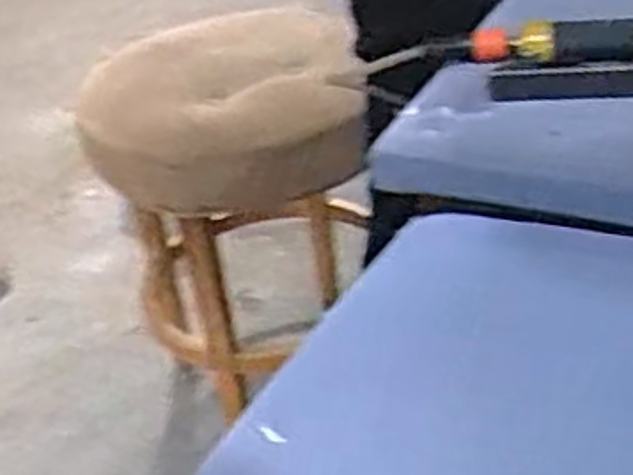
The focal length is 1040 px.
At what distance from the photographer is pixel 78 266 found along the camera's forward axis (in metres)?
2.245

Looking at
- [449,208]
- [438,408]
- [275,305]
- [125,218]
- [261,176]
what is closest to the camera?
[438,408]

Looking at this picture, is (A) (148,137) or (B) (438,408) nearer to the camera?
(B) (438,408)

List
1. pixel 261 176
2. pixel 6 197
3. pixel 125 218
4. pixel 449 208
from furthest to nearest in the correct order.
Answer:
pixel 6 197
pixel 125 218
pixel 261 176
pixel 449 208

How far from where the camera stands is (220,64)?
152.4cm

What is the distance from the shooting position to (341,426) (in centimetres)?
63.2

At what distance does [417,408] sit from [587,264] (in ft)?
0.580

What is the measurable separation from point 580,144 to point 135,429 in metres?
1.186

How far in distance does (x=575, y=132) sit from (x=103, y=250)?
63.26 inches

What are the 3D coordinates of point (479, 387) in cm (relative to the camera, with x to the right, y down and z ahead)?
(10.2, 9.3, 64.3)

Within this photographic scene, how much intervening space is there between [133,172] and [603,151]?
0.750 metres

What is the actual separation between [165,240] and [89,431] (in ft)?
1.213

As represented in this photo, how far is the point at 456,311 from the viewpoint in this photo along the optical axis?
2.319ft

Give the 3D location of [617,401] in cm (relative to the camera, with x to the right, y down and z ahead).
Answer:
(17.8, 9.7, 60.7)

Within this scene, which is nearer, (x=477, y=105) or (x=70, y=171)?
(x=477, y=105)

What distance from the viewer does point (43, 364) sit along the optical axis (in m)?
1.995

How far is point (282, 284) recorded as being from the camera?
1.965m

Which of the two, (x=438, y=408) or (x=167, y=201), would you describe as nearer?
(x=438, y=408)

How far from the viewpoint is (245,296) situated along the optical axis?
1.997 metres

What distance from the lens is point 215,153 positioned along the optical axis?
134.8 cm

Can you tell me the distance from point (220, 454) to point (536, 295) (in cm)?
24.0

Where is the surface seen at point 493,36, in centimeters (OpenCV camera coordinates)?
(15.6, -17.7, 91.7)

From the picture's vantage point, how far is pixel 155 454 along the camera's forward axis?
1.720 metres
